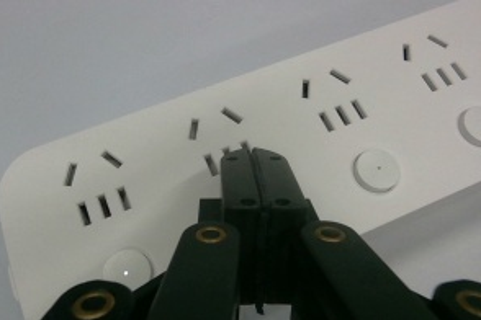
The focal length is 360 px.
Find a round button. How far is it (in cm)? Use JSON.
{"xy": [377, 167], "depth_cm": 11.6}
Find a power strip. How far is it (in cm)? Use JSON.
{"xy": [404, 111], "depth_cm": 12.4}
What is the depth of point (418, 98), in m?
0.126
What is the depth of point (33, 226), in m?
0.108
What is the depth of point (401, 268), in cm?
13.6
